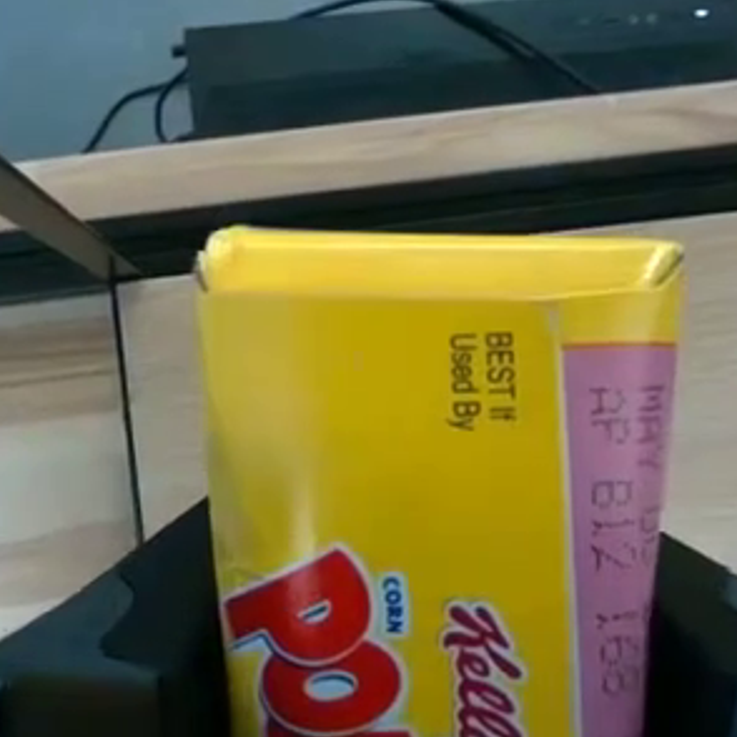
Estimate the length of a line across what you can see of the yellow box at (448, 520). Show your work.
Physical size: about 3.6 cm
Edges: (214, 520), (658, 520)
Size in pixels = 658 - 214 = 444 px
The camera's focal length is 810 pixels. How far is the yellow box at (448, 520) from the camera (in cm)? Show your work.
Distance = focal length * physical size / size in pixels = 810 * 3.6 / 444 = 6.6 cm
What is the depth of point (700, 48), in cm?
63.0
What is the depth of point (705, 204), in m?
0.222
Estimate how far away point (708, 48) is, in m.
0.630
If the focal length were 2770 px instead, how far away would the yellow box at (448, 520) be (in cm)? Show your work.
Distance = focal length * physical size / size in pixels = 2770 * 3.6 / 444 = 22.5 cm
